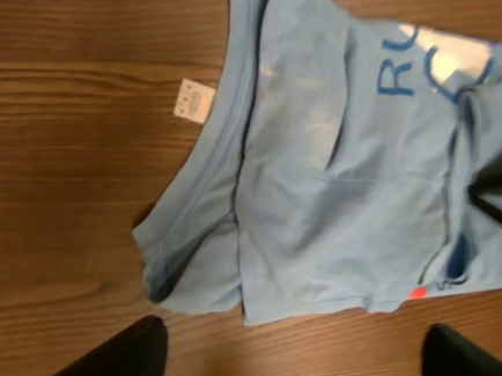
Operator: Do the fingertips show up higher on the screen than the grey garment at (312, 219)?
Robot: no
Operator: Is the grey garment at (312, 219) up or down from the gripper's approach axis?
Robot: down
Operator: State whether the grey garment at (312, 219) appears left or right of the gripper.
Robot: right
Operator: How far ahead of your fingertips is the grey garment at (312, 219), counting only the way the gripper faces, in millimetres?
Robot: 181 millimetres
